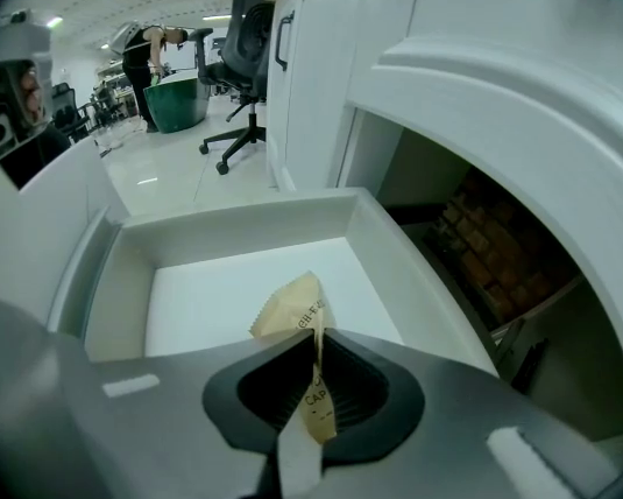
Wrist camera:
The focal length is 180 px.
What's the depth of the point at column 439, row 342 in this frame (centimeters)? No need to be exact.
about 9 cm
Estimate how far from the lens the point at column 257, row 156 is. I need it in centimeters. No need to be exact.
about 99 cm
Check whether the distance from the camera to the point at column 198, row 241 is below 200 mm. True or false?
true
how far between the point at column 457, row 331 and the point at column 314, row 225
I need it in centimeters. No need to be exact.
about 13 cm
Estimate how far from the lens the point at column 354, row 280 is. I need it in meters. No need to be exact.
about 0.15 m
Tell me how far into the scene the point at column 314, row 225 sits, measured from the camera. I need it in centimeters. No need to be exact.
about 15 cm
